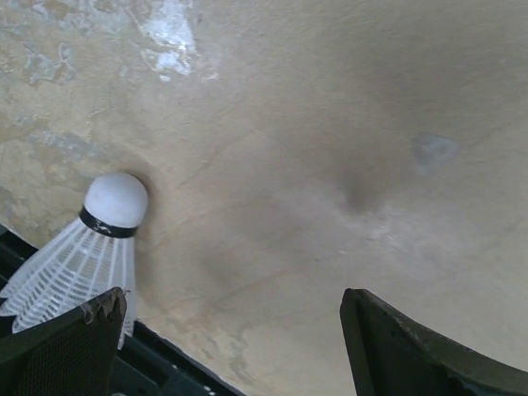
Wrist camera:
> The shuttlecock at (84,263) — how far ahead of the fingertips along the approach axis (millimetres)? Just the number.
27
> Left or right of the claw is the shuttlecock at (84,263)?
left
